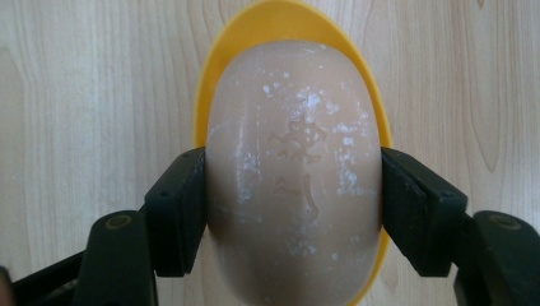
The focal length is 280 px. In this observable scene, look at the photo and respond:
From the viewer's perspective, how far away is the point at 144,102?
0.16m

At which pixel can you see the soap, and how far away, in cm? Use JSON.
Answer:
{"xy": [293, 172], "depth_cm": 7.1}

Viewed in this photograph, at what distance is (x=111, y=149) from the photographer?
162 mm

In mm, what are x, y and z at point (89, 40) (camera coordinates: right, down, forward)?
(-107, -67, 163)

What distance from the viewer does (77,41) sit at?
16.3 centimetres

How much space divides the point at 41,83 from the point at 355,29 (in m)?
0.19

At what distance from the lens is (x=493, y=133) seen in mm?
164

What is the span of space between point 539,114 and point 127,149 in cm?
24.5

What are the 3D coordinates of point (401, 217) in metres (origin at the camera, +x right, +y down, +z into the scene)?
(0.038, 0.018, 0.078)

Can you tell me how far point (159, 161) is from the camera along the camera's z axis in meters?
0.16

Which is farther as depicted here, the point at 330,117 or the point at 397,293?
the point at 397,293

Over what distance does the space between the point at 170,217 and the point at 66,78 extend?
14.9 cm

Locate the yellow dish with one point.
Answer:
[280,24]

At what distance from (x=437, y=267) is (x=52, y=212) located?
0.19 metres

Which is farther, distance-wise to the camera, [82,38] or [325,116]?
[82,38]

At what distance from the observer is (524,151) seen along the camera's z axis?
16.4 centimetres

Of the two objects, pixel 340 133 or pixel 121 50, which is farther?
pixel 121 50

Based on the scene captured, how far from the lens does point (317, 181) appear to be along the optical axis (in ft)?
0.23

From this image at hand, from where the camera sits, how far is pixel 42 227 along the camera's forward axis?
160 mm
